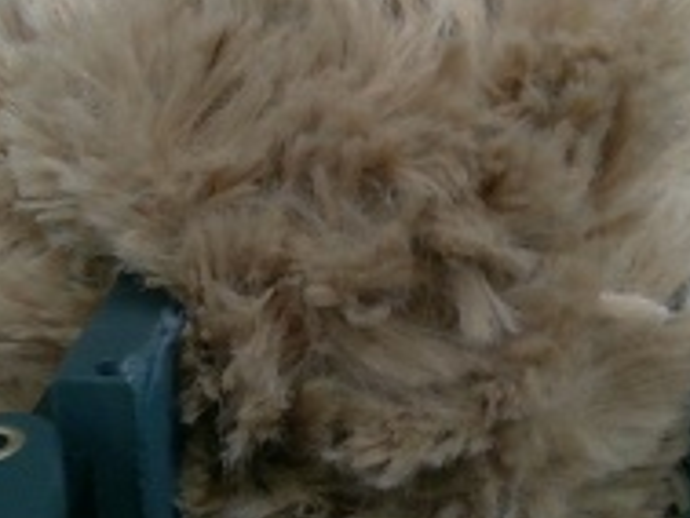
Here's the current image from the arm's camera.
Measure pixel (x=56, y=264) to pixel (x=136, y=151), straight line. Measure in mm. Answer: 15
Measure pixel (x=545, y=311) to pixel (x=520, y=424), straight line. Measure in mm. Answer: 11
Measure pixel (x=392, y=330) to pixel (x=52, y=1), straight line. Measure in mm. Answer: 53
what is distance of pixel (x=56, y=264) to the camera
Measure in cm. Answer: 8.3
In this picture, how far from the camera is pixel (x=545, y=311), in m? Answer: 0.075
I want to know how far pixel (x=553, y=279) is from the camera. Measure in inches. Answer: 3.0
